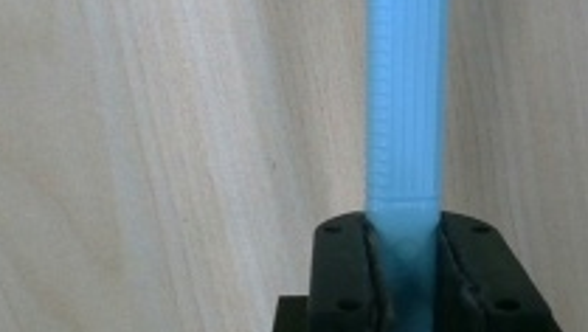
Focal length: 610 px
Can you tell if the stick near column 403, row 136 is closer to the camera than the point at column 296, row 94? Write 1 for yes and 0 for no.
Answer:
1
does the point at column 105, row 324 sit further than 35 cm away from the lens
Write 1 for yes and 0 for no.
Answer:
0
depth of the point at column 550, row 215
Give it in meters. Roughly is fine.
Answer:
The depth is 0.15 m.
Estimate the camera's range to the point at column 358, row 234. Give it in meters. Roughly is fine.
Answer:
The point at column 358, row 234 sits about 0.09 m away.
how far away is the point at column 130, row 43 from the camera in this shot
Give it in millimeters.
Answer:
154 mm from the camera.
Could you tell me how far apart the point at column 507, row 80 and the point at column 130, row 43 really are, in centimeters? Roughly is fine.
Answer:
My estimate is 9 cm.
